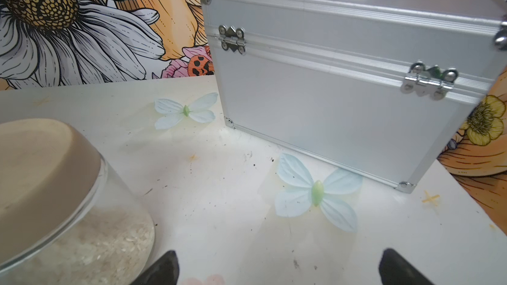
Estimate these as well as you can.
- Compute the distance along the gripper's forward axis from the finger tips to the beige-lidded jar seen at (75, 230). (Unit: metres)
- 0.015m
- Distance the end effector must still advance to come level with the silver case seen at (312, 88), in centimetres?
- 13.4cm
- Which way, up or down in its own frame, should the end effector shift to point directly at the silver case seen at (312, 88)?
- up
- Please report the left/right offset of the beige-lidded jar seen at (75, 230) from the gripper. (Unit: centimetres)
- 11.1cm to the left
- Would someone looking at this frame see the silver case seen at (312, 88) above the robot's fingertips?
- yes
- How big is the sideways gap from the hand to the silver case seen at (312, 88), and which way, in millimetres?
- 29mm to the right
